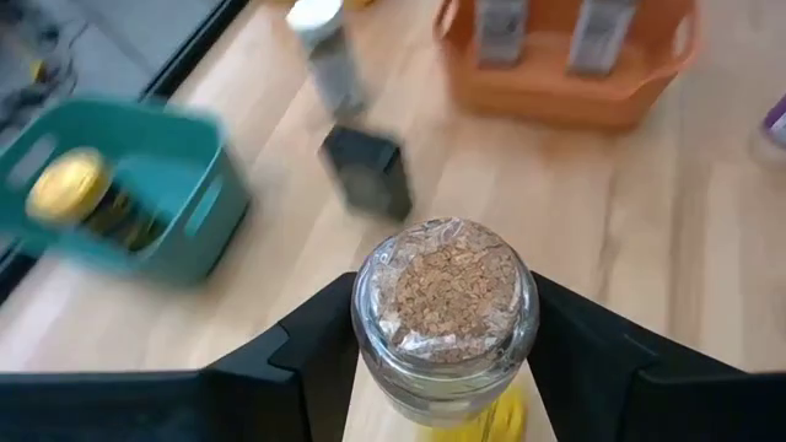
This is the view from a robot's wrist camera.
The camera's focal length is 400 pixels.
Question: Would the grey-brown-topped jar near (446, 295) need a longer hook than the white-lidded jar near (337, 93) to pull it in to the camera? Answer in JSON.
Answer: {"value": "no"}

Question: If a background remover erased everything farther away than the nearer of the white-lidded jar near (337, 93) and the grey-brown-topped jar near (446, 295), would the white-lidded jar near (337, 93) survive? Answer in JSON.
Answer: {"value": "no"}

